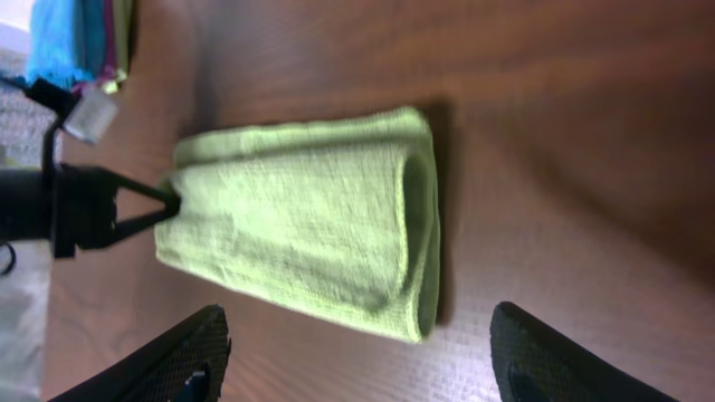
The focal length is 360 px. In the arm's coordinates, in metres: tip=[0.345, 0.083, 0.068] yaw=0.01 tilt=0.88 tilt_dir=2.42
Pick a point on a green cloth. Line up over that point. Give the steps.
Green cloth: at (304, 228)
Going straight down, the gripper lands at: (477, 298)
Offset right in the image ≈ -0.095 m
Offset up in the image ≈ 0.030 m
Image right, in the arm's axes = (cos(yaw), sin(yaw)) = (cos(0.01), sin(0.01)) = (1.000, 0.010)
Image up, in the arm's axes = (-sin(yaw), cos(yaw)) = (-0.010, 1.000)
Move = offset right · image right + offset up · image up = -0.095 · (1.000, 0.010) + 0.030 · (-0.010, 1.000) = (-0.095, 0.029) m
Target = tip + move = (0.345, 0.083) + (-0.095, 0.029) = (0.250, 0.112) m
Distance to move = √((-0.095)² + 0.029²) = 0.099 m
Lined up to begin with (within 0.02 m)? 0.099 ≥ 0.02, so no
